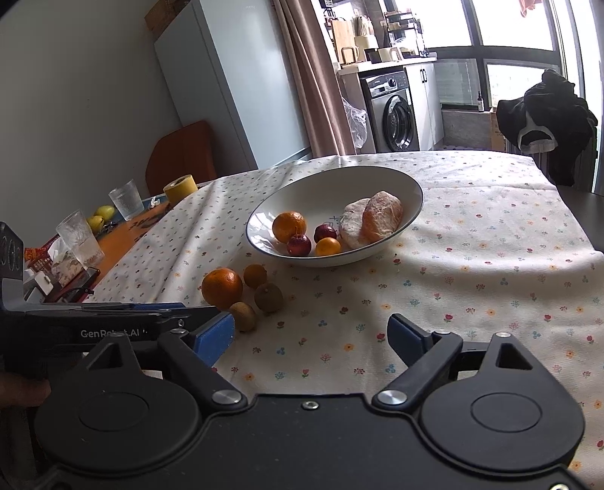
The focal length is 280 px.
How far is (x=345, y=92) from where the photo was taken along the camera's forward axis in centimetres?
147.4

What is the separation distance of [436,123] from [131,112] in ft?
7.988

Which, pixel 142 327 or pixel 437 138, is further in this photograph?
pixel 437 138

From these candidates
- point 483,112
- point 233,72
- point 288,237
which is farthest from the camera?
point 483,112

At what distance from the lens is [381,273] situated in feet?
0.849

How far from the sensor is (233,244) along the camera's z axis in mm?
382

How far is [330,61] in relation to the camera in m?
1.123

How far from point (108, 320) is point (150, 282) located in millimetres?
274

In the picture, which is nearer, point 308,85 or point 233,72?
point 233,72

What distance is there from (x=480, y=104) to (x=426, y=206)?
257.0 cm

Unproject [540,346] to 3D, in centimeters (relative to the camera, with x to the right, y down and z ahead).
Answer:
(16.8, 7.2, 14.4)

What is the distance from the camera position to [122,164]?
1.136 meters

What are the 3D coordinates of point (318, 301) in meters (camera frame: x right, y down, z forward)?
(0.008, 0.048, 0.253)

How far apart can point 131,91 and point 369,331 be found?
5.016ft

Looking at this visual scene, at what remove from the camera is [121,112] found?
1047mm

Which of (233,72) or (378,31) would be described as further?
(378,31)

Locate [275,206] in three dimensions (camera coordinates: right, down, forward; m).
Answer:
(-0.046, -0.057, 0.377)

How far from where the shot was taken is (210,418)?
4.9cm

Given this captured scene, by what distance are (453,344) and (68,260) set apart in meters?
0.723

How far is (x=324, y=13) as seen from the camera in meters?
1.232

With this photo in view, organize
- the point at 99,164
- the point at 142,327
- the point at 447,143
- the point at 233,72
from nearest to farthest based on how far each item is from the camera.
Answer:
the point at 142,327 → the point at 233,72 → the point at 99,164 → the point at 447,143

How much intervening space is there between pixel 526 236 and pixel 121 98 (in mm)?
1589

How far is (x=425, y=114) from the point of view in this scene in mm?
2057
